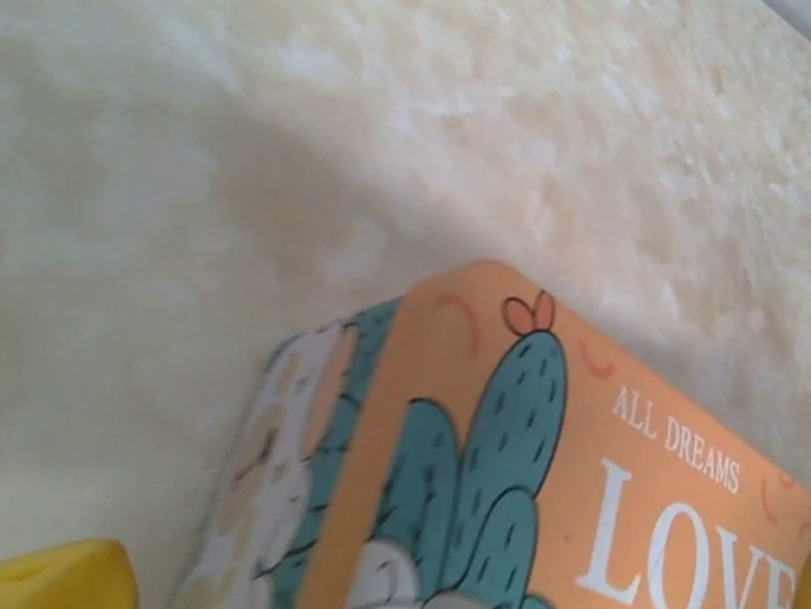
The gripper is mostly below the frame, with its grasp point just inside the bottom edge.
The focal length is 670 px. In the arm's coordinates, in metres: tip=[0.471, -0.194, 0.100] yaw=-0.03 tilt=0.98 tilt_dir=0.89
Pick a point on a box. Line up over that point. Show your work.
Box: pixel (483, 530)
Spot straight below the gripper: (430, 576)
Gap right in the image ≈ 0.011 m
Gap up in the image ≈ 0.006 m
Image right, in the arm's axes = (cos(yaw), sin(yaw)) = (cos(-0.03), sin(-0.03)) = (1.000, -0.030)
Image up, in the arm's axes = (-sin(yaw), cos(yaw)) = (0.030, 1.000)
Move = gap right * image right + gap up * image up = 0.011 * (1.000, -0.030) + 0.006 * (0.030, 1.000) = (0.011, 0.006) m
Goal = tip + move = (0.471, -0.194) + (0.011, 0.006) = (0.482, -0.188) m
Distance to move = sqrt(0.011^2 + 0.006^2) = 0.013 m
Lined up already (within 0.02 m)? 0.013 < 0.02, so yes
